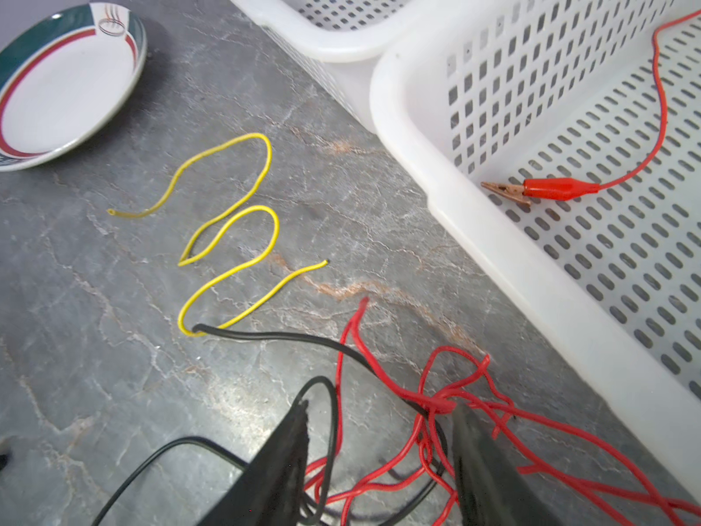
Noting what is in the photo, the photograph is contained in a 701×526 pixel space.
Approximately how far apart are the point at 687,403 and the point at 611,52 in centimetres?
23.7

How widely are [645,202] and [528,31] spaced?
128 millimetres

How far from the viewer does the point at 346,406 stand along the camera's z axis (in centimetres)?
18.4

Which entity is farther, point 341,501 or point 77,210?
point 77,210

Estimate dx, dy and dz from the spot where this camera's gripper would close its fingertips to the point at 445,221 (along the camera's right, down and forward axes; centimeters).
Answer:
(2.3, -6.0, -0.1)

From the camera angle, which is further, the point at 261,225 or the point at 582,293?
the point at 261,225

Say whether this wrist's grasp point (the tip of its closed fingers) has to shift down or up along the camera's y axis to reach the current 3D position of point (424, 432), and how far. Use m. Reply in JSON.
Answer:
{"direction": "down", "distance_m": 0.042}

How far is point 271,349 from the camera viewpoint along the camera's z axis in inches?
8.07

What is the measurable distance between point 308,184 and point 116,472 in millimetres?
217

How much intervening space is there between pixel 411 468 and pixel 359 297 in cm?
9.7

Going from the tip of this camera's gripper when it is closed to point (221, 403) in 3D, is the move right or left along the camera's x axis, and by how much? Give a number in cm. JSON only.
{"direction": "left", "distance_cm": 9.0}

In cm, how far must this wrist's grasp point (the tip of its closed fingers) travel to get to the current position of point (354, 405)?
9.3

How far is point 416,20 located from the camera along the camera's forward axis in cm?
12.1

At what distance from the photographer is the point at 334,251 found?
0.215 m

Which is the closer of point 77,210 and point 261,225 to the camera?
point 261,225

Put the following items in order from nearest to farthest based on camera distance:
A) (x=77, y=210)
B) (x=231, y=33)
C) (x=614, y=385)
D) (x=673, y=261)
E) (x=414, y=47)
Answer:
(x=614, y=385) < (x=414, y=47) < (x=673, y=261) < (x=77, y=210) < (x=231, y=33)

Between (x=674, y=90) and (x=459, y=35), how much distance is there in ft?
0.639

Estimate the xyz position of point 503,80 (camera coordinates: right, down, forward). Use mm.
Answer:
(85, -94, 153)

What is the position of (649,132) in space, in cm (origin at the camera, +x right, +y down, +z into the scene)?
(20.5, -8.4, 18.0)

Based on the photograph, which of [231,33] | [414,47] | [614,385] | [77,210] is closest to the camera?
[614,385]

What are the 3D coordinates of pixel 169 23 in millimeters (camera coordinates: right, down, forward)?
(-202, -253, 345)

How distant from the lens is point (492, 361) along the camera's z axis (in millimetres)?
171

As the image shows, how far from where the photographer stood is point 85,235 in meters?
0.273

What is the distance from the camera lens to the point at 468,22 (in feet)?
0.391

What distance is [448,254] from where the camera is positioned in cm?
19.5

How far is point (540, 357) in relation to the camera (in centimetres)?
16.5

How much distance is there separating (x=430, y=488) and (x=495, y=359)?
2.96 inches
